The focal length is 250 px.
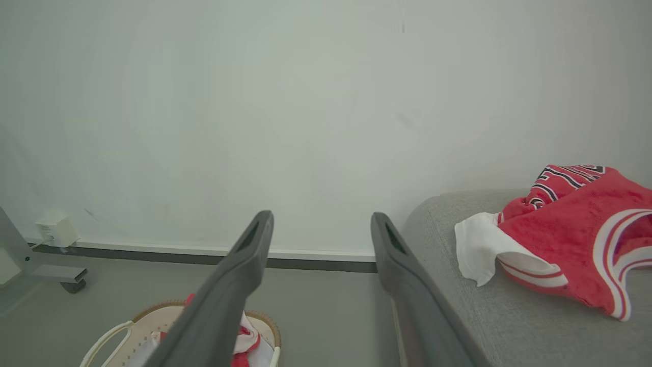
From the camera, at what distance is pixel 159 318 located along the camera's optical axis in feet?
1.565

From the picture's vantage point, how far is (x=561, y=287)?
0.187 m

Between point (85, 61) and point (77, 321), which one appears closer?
point (85, 61)

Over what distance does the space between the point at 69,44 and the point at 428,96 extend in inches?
30.16

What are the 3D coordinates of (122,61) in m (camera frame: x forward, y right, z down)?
(0.504, -0.429, -0.300)

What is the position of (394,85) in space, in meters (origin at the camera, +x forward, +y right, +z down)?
(0.477, 0.134, -0.229)

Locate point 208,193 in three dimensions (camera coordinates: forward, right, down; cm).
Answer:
(65.0, -30.7, -2.5)

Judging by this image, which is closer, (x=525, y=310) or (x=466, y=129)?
(x=525, y=310)

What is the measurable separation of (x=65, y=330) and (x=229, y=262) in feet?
2.842

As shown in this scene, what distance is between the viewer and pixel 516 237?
25.5cm

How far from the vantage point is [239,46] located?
1.547 ft

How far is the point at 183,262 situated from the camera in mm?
789

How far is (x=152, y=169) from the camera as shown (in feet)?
2.077

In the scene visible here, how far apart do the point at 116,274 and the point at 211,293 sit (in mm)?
948

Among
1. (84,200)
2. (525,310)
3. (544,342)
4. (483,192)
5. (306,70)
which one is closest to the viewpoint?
(544,342)

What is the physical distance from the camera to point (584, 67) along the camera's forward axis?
0.418m

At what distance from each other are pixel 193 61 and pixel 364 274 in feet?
2.191

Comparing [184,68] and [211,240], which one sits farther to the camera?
[211,240]

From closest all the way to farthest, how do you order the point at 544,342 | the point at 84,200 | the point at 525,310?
the point at 544,342
the point at 525,310
the point at 84,200

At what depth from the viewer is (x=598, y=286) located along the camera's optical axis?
19.4 centimetres

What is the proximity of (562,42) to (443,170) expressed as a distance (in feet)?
0.976

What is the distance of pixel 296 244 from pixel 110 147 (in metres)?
0.539

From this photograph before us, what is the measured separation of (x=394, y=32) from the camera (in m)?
0.433
